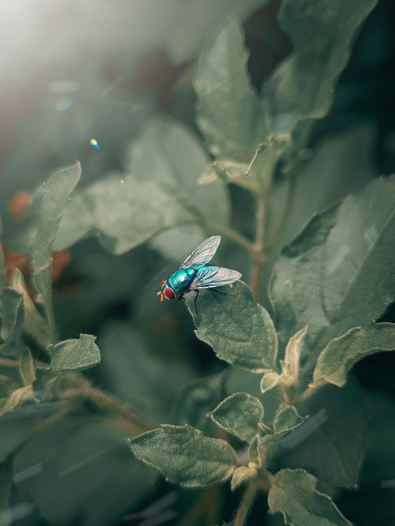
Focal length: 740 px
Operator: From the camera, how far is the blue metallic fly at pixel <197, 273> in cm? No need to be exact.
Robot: 10
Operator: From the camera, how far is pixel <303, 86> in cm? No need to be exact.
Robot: 10
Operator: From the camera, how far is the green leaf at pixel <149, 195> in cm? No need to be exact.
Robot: 10
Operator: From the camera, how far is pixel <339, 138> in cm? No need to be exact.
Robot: 12
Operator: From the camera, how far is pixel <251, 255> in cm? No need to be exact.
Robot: 11
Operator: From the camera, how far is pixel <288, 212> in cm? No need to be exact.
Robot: 12
